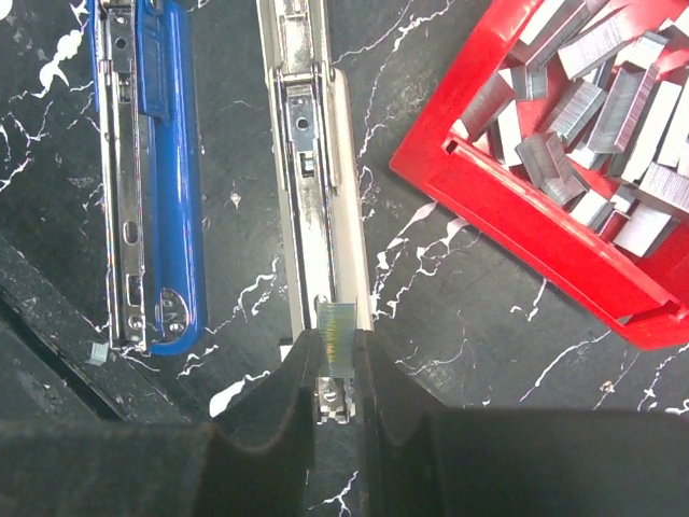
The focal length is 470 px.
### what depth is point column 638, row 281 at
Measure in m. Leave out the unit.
0.156

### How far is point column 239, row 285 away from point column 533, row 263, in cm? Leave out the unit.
12.6

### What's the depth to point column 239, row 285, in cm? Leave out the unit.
21.6

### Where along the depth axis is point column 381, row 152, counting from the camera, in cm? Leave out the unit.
19.9

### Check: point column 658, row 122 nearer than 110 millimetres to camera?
no

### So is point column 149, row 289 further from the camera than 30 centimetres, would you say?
no

